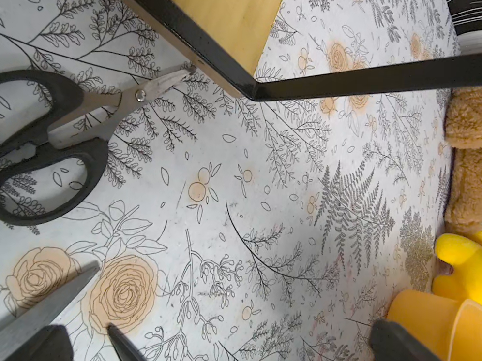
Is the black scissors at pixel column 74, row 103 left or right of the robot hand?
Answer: left
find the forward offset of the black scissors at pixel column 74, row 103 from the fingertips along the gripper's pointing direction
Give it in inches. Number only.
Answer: 3.0
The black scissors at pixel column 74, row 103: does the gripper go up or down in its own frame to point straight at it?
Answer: up
